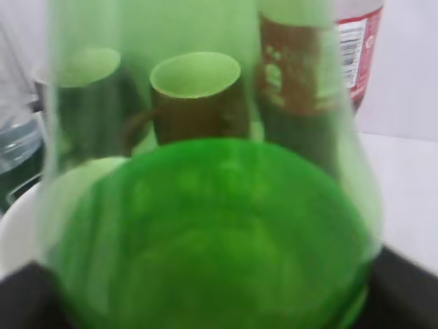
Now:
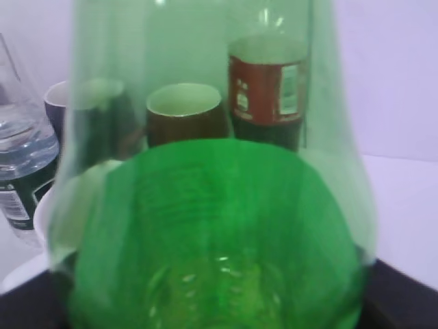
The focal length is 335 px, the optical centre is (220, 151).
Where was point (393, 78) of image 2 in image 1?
out of view
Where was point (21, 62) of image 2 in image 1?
[13, 28]
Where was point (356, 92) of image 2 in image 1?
[418, 58]
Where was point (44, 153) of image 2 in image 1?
[21, 144]
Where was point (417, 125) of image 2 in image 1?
out of view
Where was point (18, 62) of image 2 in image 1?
[10, 28]
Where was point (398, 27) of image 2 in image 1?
out of view
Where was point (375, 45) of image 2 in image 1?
out of view
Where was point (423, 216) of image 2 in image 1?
out of view
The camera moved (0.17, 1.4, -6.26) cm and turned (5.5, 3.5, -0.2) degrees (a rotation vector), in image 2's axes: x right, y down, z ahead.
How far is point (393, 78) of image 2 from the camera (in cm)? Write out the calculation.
Match in image 1: out of view, so can't triangulate
Depth by eye ≈ 33.3 cm
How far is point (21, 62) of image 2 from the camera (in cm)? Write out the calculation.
Match in image 1: (13, 28)
Lens distortion: small
Corrected for the turn = (13, 28) rotated by (-5.5, -3.5, 0.2) degrees = (-9, 58)
Parallax in x = -9 − 21 = -30 px
Pixels from centre = -9 − 220 = -229 px
Depth = (focal length × move right − pixels from centre × move ahead) ÷ parallax = (335 × 0.17 − (-229) × (-6.26)) ÷ (-30) = (56.95 − 1433.54) ÷ (-30) = -1376.59 ÷ (-30) = 45.9 cm
